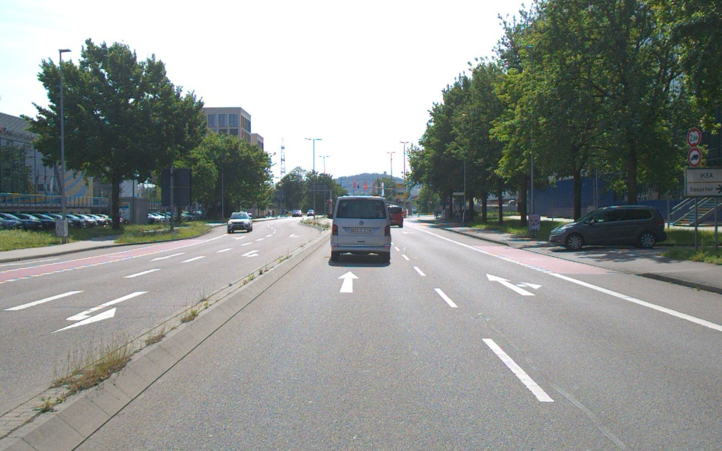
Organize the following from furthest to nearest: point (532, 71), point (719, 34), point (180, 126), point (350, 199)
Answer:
point (180, 126) > point (532, 71) > point (350, 199) > point (719, 34)

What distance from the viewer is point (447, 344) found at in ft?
28.6

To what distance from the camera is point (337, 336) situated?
9216mm

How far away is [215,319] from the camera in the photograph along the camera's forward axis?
9.75 metres

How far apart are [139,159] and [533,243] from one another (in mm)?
30412

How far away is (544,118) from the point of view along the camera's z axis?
42.0 metres

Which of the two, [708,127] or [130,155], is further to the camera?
[130,155]

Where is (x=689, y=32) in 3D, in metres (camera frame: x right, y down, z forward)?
(8.27, -4.62, 18.39)

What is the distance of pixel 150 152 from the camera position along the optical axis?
175 feet

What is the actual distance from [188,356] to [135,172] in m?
52.9

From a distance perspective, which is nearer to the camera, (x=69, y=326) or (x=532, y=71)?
(x=69, y=326)

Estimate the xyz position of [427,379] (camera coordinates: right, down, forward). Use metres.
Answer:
(0.61, 1.36, 6.85)

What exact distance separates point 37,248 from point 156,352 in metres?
33.3

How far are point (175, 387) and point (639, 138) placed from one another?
33682 millimetres

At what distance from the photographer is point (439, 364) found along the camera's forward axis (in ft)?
24.8

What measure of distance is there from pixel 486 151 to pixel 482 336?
5345cm

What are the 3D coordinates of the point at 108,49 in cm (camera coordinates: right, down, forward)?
(-1931, -1289, 5651)

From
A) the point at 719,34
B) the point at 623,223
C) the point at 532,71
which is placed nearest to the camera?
the point at 719,34

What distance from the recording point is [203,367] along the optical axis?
728cm

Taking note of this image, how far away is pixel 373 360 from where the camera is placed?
25.6 ft

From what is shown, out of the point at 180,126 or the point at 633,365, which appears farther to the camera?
the point at 180,126

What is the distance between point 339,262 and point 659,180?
73.4 ft

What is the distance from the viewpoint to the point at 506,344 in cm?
871
